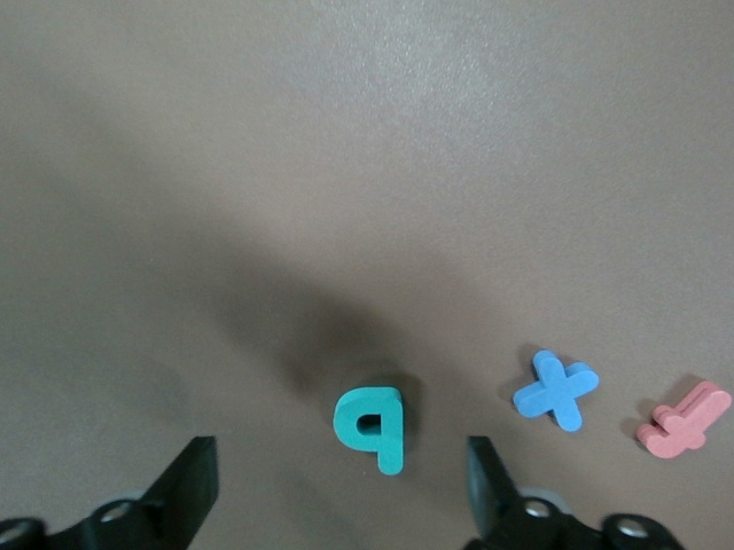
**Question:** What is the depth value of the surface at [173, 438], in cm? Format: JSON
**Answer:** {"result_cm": 17.6}

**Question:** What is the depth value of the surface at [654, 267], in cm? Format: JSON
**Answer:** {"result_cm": 15.6}

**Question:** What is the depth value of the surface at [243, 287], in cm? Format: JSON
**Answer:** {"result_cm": 16.3}

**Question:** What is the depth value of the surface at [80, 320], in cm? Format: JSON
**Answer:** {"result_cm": 16.8}

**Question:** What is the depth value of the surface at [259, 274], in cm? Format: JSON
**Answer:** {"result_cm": 16.2}

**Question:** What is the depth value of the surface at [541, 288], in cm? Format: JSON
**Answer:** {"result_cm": 15.9}

